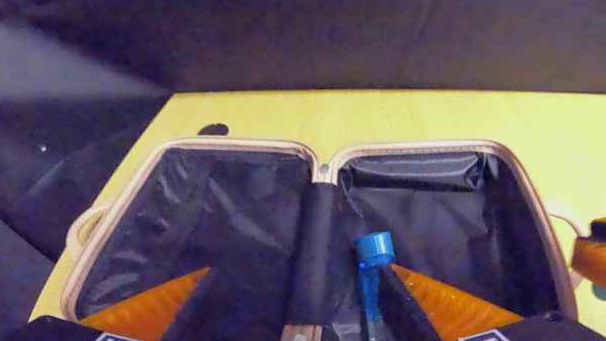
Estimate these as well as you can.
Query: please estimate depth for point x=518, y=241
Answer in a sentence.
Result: The range from the camera to point x=518, y=241 is 28.2cm.
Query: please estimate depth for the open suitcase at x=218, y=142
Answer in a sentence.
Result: The range from the camera to the open suitcase at x=218, y=142 is 40.4cm.
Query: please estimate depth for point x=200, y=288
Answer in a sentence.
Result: The range from the camera to point x=200, y=288 is 12.6cm.
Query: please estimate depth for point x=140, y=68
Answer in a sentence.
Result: The range from the camera to point x=140, y=68 is 50.3cm.
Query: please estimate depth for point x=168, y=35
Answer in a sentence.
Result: The range from the camera to point x=168, y=35 is 42.9cm.
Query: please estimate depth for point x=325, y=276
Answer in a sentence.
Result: The range from the camera to point x=325, y=276 is 26.9cm.
